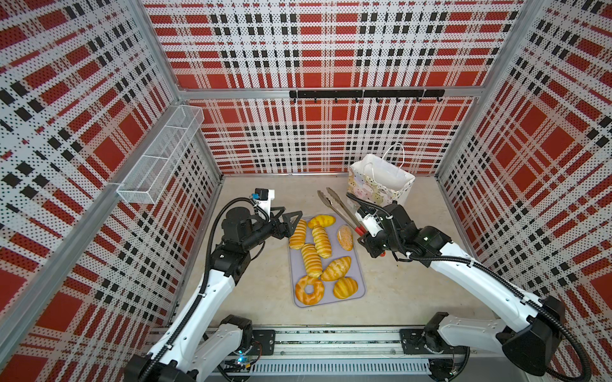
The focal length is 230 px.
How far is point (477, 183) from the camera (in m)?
0.996
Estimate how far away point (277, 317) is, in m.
0.811
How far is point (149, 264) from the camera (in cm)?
77.6
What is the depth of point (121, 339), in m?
0.663
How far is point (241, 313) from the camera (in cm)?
80.7
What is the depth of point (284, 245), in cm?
97.4
